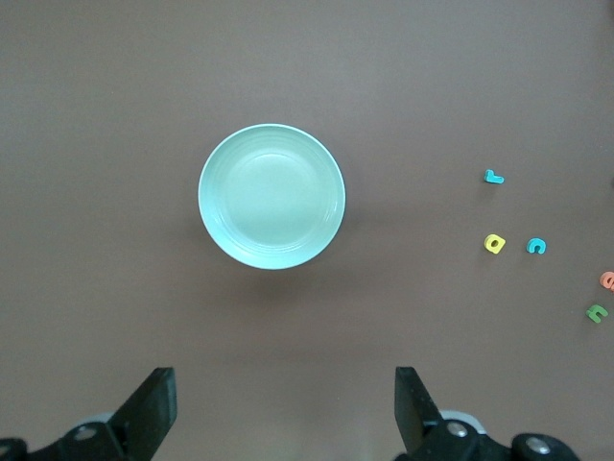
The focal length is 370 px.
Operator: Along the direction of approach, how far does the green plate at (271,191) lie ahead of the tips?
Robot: 36.7 centimetres in the pointing direction.
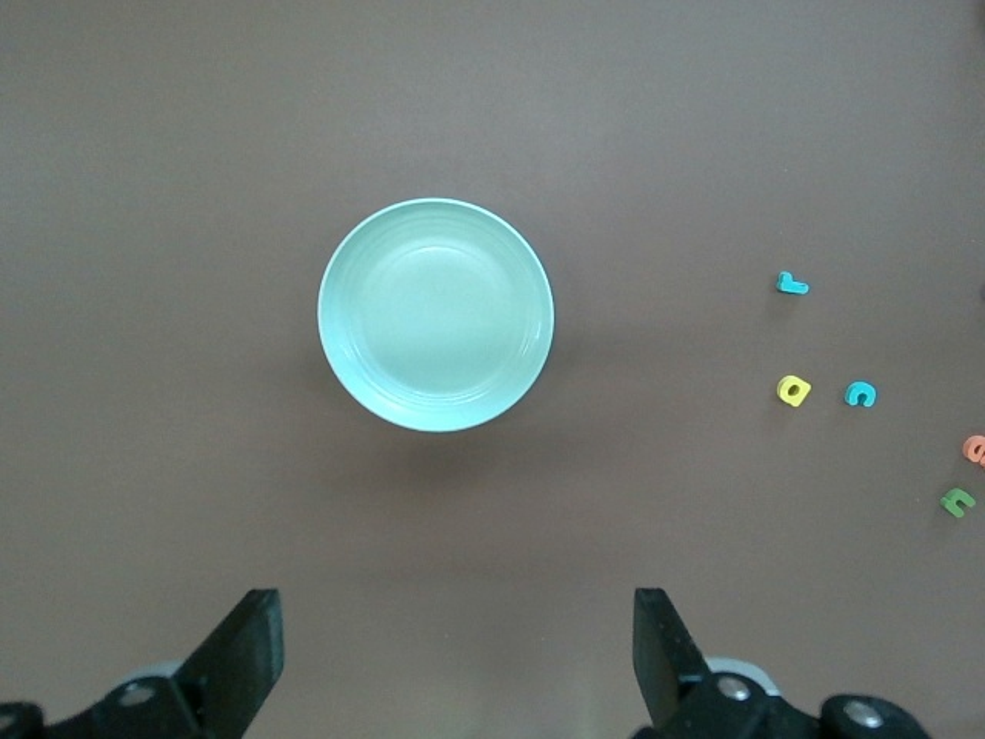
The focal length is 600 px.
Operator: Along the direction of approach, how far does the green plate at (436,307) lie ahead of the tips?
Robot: 36.7 centimetres in the pointing direction.
